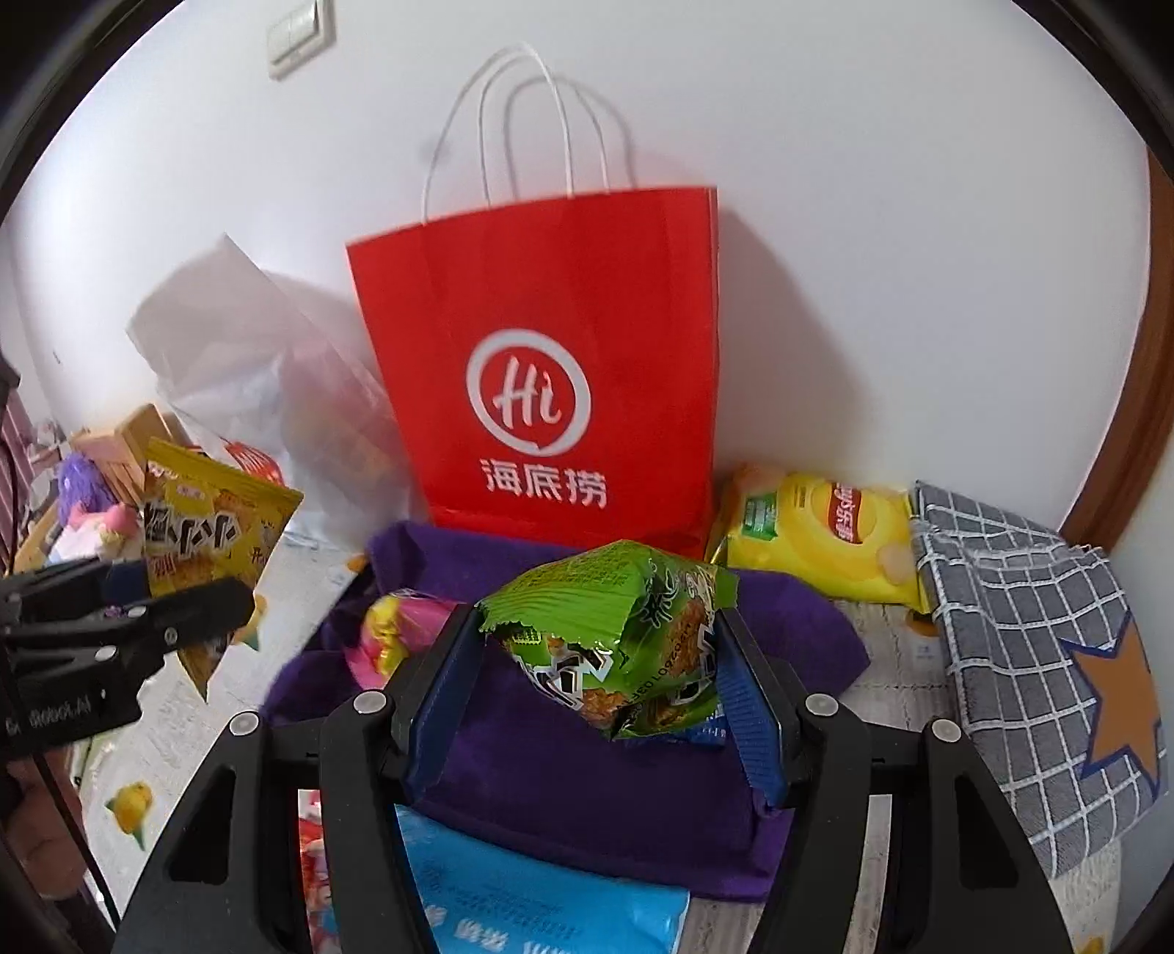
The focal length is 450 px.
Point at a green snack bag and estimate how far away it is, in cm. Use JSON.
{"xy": [609, 630], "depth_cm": 9.0}
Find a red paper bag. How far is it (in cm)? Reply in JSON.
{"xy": [544, 339], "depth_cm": 24.3}
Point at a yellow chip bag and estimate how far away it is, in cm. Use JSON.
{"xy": [213, 521], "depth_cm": 12.2}
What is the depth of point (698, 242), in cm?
18.3
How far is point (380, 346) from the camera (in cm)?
27.3
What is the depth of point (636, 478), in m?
0.281
